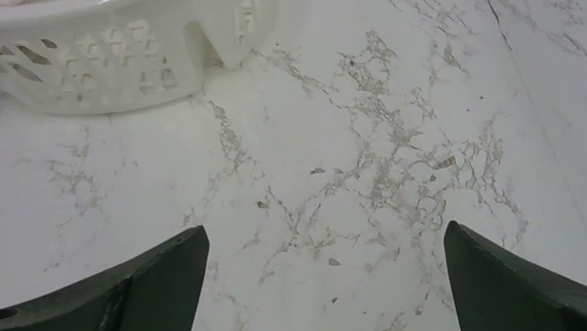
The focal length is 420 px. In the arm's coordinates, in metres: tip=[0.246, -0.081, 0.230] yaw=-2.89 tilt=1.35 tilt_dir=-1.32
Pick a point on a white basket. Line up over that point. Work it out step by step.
White basket: at (94, 64)
Where the gripper would land: (325, 328)
Offset right in the image ≈ -0.196 m
Offset up in the image ≈ 0.200 m
Image right, in the arm's axes = (cos(yaw), sin(yaw)) = (cos(-2.89), sin(-2.89)) = (-0.969, -0.249)
Image up, in the arm's axes = (-sin(yaw), cos(yaw)) = (0.249, -0.969)
Move = offset right * image right + offset up * image up = -0.196 * (-0.969, -0.249) + 0.200 * (0.249, -0.969) = (0.240, -0.145) m
Target = tip + move = (0.246, -0.081) + (0.240, -0.145) = (0.486, -0.226) m
Length of the move = sqrt(0.240^2 + (-0.145)^2) = 0.280 m
Lined up to begin with (within 0.02 m)? 0.280 >= 0.02, so no
